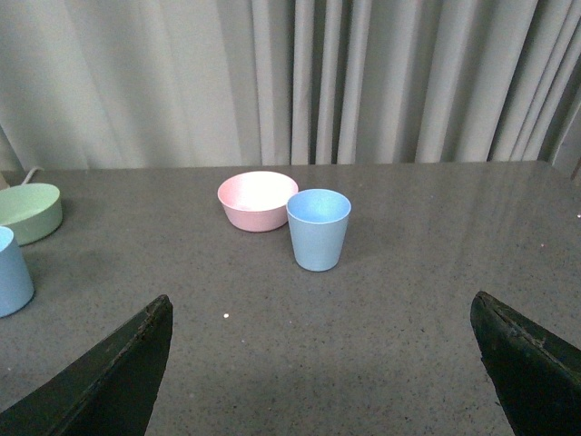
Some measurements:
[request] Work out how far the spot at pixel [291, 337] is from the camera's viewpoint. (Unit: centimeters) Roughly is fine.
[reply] 37 centimeters.
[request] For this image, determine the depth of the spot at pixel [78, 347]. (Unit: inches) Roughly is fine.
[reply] 14 inches.
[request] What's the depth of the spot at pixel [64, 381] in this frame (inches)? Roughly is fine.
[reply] 3 inches.
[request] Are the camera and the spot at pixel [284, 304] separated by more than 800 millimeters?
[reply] Nope.
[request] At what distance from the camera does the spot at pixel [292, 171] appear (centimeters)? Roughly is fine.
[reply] 70 centimeters.
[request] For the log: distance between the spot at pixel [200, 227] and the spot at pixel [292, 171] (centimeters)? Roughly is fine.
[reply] 24 centimeters.
